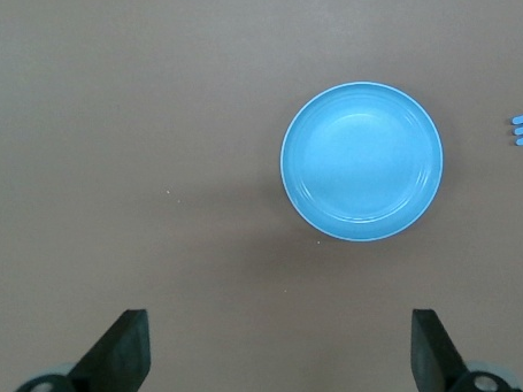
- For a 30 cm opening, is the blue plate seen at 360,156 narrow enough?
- yes
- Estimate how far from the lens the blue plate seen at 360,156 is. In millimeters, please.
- Seen from the camera, the blue plate seen at 360,156 lies at a depth of 561 mm.
